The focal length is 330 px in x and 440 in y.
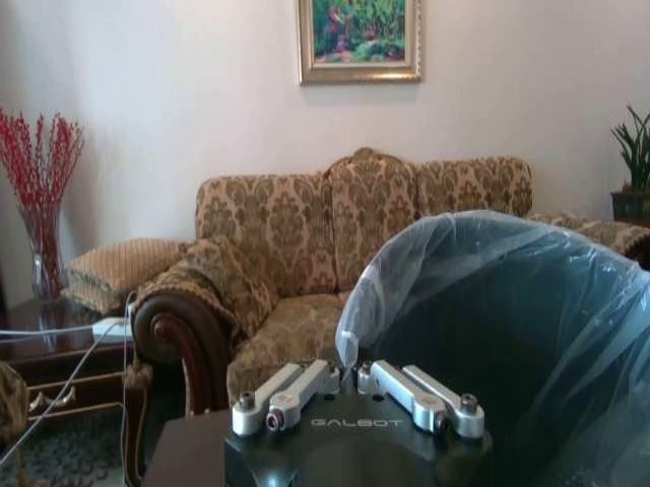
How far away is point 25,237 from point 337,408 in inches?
97.07

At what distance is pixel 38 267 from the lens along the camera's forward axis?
5.677 ft

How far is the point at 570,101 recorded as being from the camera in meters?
2.380

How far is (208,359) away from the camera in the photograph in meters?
1.242

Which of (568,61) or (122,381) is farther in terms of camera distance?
(568,61)

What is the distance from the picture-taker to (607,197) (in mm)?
2506

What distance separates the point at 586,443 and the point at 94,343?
5.031 ft

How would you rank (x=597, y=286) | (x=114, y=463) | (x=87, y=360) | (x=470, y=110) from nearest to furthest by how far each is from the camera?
(x=597, y=286) → (x=87, y=360) → (x=114, y=463) → (x=470, y=110)

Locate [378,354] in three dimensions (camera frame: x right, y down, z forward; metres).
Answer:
(0.037, 0.060, 0.241)

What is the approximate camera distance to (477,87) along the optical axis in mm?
2263

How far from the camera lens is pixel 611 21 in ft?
7.768

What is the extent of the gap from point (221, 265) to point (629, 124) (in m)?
3.030

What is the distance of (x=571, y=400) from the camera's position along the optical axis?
9.53 inches

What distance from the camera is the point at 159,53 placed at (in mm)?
1926

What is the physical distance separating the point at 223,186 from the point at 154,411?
886mm

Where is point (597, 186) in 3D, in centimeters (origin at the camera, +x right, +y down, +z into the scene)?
(205.2, -33.8, 248.1)

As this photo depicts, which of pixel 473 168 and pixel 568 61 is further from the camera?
pixel 568 61
